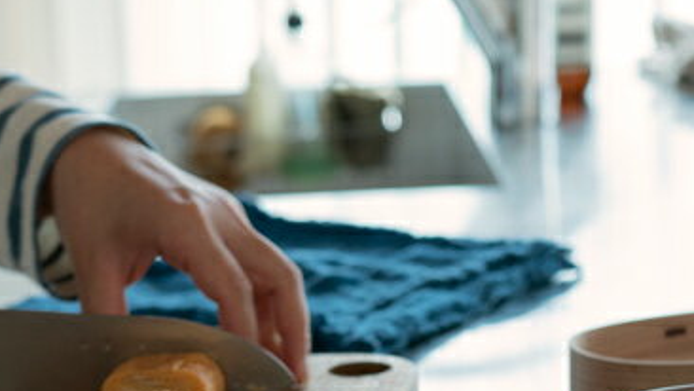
Distance of the folded towel on counter near (374, 283) from the lens? -> 1.49 meters
If I'm looking through this camera, how far away is the kitchen knife? -> 1.20 meters
